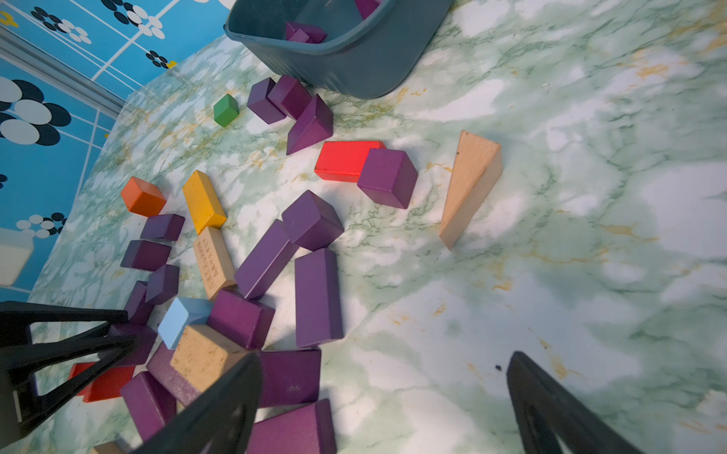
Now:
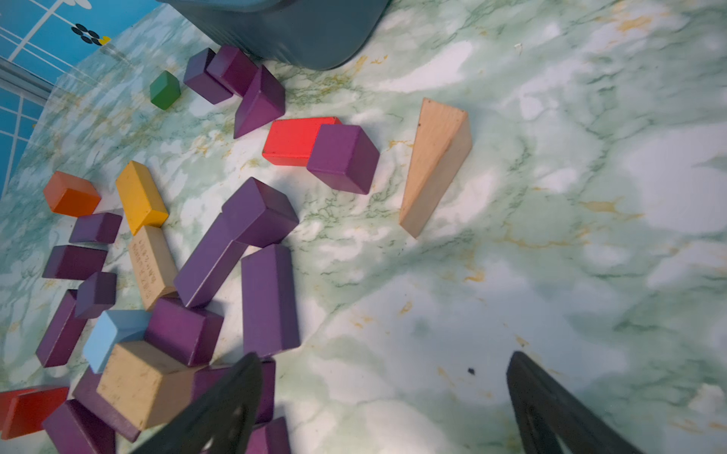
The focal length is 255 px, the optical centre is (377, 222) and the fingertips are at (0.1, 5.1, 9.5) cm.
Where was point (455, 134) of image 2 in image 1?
[489, 163]
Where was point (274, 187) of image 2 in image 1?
[324, 199]
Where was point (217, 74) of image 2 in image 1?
[277, 100]
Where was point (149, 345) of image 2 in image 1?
[212, 329]
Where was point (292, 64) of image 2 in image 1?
[340, 93]
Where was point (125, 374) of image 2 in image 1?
[195, 351]
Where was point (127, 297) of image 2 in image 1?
[189, 288]
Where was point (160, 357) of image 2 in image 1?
[223, 339]
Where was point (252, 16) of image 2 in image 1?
[317, 57]
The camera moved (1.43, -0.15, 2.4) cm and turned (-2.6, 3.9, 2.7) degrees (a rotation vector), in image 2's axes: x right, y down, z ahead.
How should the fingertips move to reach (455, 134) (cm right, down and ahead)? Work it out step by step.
Same point in image 1: (489, 163)
Lens distortion: small, but non-square pixels can throw off triangulation
Depth: about 11.9 cm
Right of the camera: about 3.6 cm
Down from the camera: about -3.8 cm
From the fingertips = (right, down, depth) - fingertips = (3.6, -3.8, 11.9) - (0.1, 5.1, 9.5) = (3.5, -8.9, 2.4) cm
Would the fingertips close on that exact spot? no
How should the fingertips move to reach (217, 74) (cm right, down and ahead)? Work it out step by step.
Same point in image 1: (277, 100)
Lens distortion: small
With the camera's turn undone = (277, 100) rotated by (2.6, -3.9, -2.7) degrees = (247, 87)
Parallax in x = 247 - 217 = 30 px
Pixels from centre = 247 - 377 = -130 px
Depth = (focal length * move right - pixels from centre * move ahead) / parallax = (255 * 1.43 - (-130) * 2.4) / 30 = (364.65 - (-312)) / 30 = 676.65 / 30 = 22.6 cm
Right of the camera: about -14.3 cm
Down from the camera: about -12.3 cm
From the fingertips = (right, down, depth) - fingertips = (-14.3, -12.3, 22.6) - (0.1, 5.1, 9.5) = (-14.4, -17.4, 13.1) cm
Would the fingertips close on that exact spot? no
